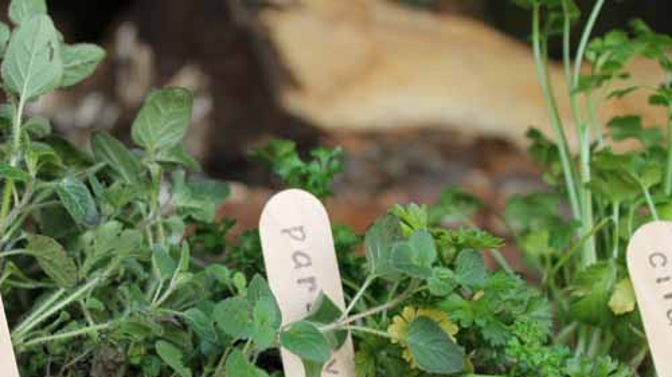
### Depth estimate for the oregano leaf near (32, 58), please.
43.6 centimetres

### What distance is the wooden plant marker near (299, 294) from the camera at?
44.1 centimetres

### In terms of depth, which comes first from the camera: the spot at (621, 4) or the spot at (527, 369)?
The spot at (527, 369)

